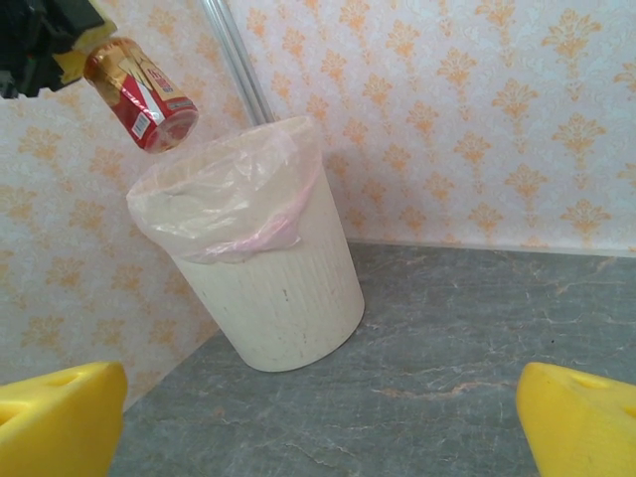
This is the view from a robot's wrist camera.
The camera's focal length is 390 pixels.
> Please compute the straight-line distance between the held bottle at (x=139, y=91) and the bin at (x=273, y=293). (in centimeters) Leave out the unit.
26
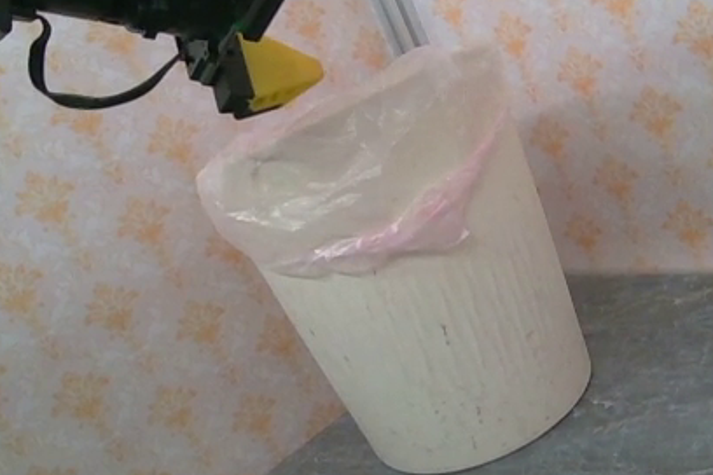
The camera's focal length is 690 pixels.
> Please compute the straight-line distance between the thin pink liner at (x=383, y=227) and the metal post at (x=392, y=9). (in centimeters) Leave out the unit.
49
